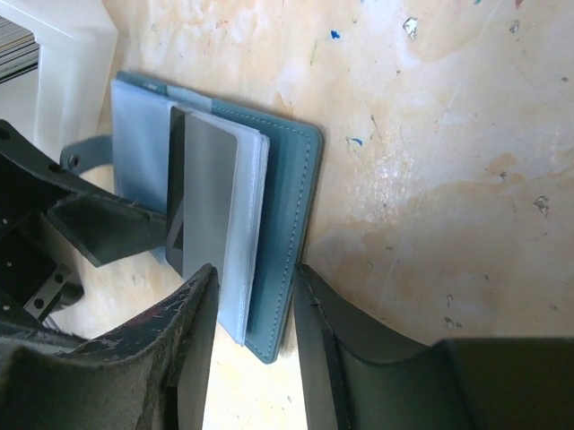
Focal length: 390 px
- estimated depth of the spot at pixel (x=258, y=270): 17.3 cm
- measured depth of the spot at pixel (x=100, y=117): 27.1 cm
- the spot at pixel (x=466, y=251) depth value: 10.7 cm
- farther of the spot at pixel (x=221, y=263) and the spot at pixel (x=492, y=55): the spot at pixel (x=221, y=263)
